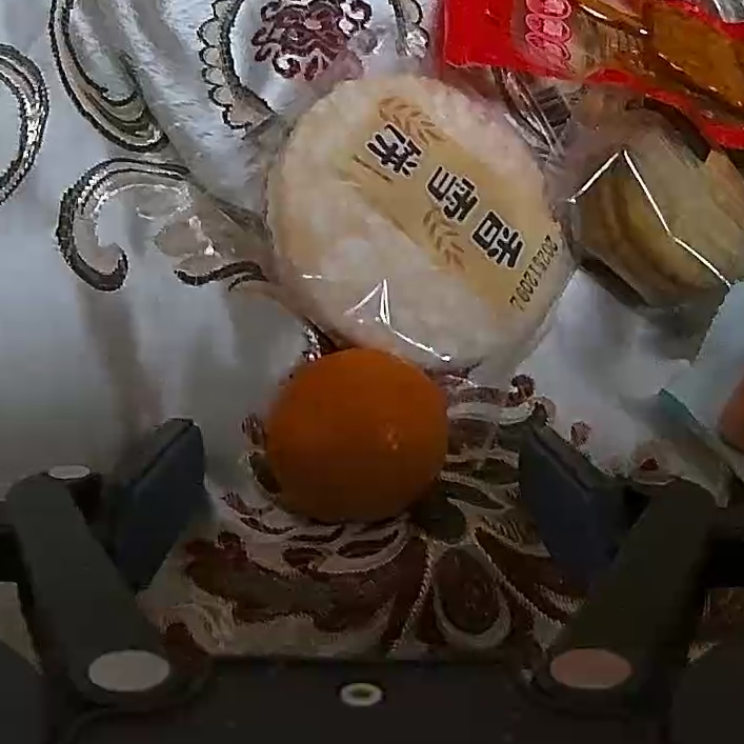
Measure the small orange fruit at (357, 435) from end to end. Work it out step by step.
Physical size ≈ 3.6 cm
Endpoints: (262, 435), (448, 435)
Size in the image = 448 - 262 = 186 px
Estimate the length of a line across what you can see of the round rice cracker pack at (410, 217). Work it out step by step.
Physical size ≈ 7.4 cm
Endpoints: (278, 156), (563, 289)
Size in the image = sqrt((563 - 278)^2 + (289 - 156)^2) = 315 px
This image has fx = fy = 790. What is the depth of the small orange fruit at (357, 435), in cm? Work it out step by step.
Depth = focal length * physical size / size in the image = 790 * 3.6 / 186 = 15.3 cm
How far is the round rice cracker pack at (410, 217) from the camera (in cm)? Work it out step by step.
Depth = focal length * physical size / size in the image = 790 * 7.4 / 315 = 18.6 cm
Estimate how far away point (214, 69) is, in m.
0.200
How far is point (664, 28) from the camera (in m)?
0.221
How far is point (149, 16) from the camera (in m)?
0.202
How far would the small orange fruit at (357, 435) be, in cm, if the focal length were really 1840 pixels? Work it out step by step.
Depth = focal length * physical size / size in the image = 1840 * 3.6 / 186 = 35.6 cm
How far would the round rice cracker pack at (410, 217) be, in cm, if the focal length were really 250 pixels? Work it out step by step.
Depth = focal length * physical size / size in the image = 250 * 7.4 / 315 = 5.9 cm
